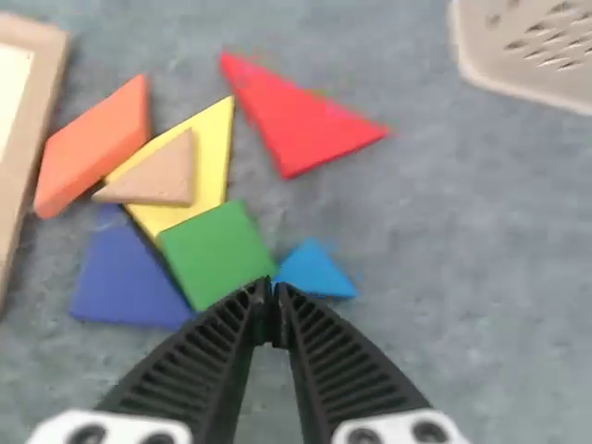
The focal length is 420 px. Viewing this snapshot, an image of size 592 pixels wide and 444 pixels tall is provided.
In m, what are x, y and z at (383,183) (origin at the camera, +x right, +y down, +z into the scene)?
(0.050, -0.018, 0.225)

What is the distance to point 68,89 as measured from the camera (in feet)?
0.592

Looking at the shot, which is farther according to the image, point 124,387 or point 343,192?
point 343,192

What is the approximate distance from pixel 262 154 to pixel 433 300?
0.113m

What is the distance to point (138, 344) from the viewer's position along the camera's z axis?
159 millimetres

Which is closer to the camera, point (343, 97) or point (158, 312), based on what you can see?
point (158, 312)

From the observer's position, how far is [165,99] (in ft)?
0.640

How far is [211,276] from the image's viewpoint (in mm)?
167

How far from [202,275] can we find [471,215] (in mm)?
159

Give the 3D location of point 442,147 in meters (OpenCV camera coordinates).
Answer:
(0.090, -0.041, 0.250)

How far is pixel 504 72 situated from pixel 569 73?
0.041m

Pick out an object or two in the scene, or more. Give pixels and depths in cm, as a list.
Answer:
- red triangle [296, 116]: 21.1 cm
- light blue triangle [313, 269]: 18.7 cm
- yellow triangle [207, 147]: 18.5 cm
- small tan triangle [156, 176]: 16.7 cm
- green square [215, 251]: 17.0 cm
- dark blue triangle [121, 277]: 15.6 cm

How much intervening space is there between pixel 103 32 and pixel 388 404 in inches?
7.69

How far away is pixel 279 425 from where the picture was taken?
16.8cm

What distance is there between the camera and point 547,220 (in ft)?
0.858

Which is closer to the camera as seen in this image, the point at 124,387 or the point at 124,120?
the point at 124,387

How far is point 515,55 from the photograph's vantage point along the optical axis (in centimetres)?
26.4

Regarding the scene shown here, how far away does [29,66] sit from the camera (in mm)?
169
